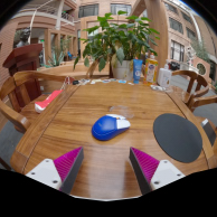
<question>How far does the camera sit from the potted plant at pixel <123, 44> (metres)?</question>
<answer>0.928 m</answer>
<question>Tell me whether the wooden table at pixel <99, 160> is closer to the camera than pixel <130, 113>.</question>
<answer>yep</answer>
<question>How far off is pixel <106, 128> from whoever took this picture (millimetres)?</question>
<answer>234 mm</answer>
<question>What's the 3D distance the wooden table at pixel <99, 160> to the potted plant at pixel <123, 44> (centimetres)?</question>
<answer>113.9 cm</answer>
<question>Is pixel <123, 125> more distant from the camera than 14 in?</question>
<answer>nope</answer>
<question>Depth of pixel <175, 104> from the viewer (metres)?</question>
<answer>0.405 m</answer>
